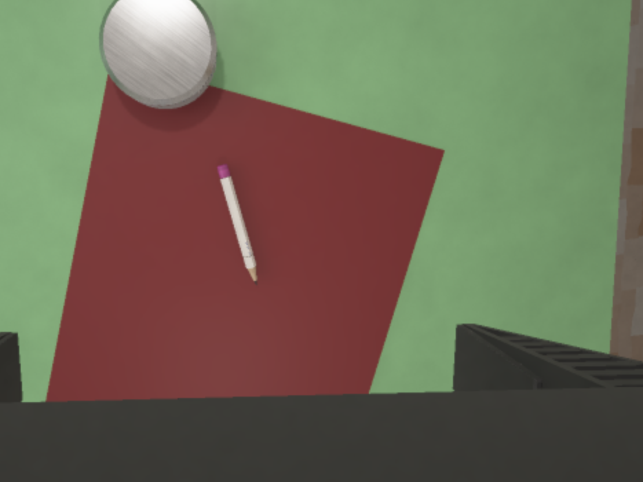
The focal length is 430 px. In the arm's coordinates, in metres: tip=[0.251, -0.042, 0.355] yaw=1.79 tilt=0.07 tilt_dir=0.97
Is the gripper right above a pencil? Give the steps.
Pencil: pixel (237, 219)
Where the gripper would land: (227, 213)
Offset right in the image ≈ 0.008 m
Offset up in the image ≈ -0.004 m
Image right, in the arm's axes = (cos(yaw), sin(yaw)) = (cos(1.79), sin(1.79)) = (-0.217, 0.976)
Image up, in the arm's axes = (-sin(yaw), cos(yaw)) = (-0.976, -0.217)
Move = offset right * image right + offset up * image up = 0.008 * (-0.217, 0.976) + (-0.004) * (-0.976, -0.217) = (0.002, 0.009) m
Goal = tip + move = (0.251, -0.042) + (0.002, 0.009) = (0.253, -0.033) m
Length of the move = sqrt(0.002^2 + 0.009^2) = 0.009 m
Lined up (within 0.02 m)? 0.009 < 0.02, so yes
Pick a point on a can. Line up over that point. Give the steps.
Can: pixel (159, 46)
Where the gripper would land: (227, 213)
Offset right in the image ≈ -0.048 m
Offset up in the image ≈ 0.129 m
Image right, in the arm's axes = (cos(yaw), sin(yaw)) = (cos(1.79), sin(1.79)) = (-0.217, 0.976)
Image up, in the arm's axes = (-sin(yaw), cos(yaw)) = (-0.976, -0.217)
Move = offset right * image right + offset up * image up = -0.048 * (-0.217, 0.976) + 0.129 * (-0.976, -0.217) = (-0.115, -0.075) m
Goal = tip + move = (0.251, -0.042) + (-0.115, -0.075) = (0.136, -0.117) m
Length of the move = sqrt((-0.115)^2 + (-0.075)^2) = 0.137 m
Lined up before the move (within 0.02 m)? 0.137 >= 0.02, so no
